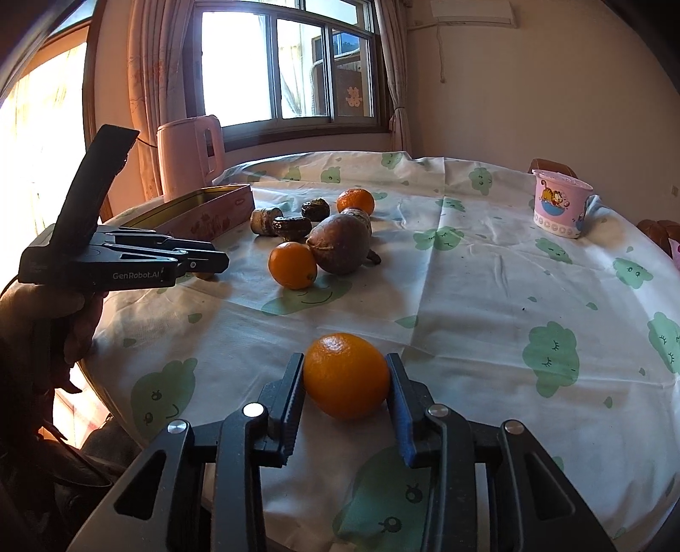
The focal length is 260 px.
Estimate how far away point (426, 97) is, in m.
1.926
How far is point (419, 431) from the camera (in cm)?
6.8
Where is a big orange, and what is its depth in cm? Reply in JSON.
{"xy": [357, 198], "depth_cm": 29.1}
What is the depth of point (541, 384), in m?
0.104
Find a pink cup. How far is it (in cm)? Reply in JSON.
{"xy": [553, 215], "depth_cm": 26.6}
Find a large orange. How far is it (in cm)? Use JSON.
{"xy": [345, 374], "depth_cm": 9.4}
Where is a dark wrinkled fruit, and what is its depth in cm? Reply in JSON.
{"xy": [338, 244], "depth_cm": 18.0}
